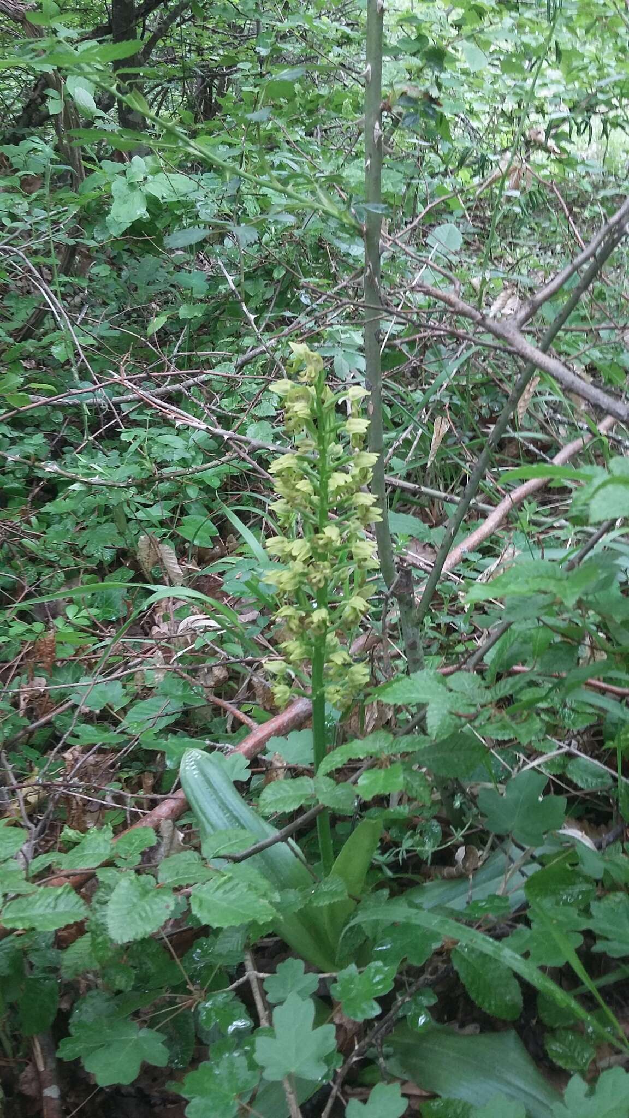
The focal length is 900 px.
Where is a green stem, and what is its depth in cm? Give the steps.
Pixel: (319, 640)
Endpoints: (319, 375), (326, 871)
Size in pixels = √((326 - 319)² + (871 - 375)²) = 496 px
True size ≈ 32.6 cm
Depth = focal length × true size / size in pixels = 900 × 32.6 / 496 = 59.2 cm
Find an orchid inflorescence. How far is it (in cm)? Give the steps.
Pixel: (321, 531)
Endpoints: (311, 350), (334, 706)
Size in pixels = √((334 - 311)² + (706 - 350)²) = 357 px
True size ≈ 23.0 cm
Depth = focal length × true size / size in pixels = 900 × 23.0 / 357 = 58.0 cm
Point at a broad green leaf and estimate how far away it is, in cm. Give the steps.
Pixel: (487, 949)
Endpoints: (360, 909), (623, 1043)
Size in pixels = √((623 - 360)² + (1043 - 909)²) = 295 px
True size ≈ 16.7 cm
Depth = focal length × true size / size in pixels = 900 × 16.7 / 295 = 50.9 cm
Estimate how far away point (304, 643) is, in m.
0.585
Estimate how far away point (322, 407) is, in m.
0.566
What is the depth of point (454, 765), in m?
0.538
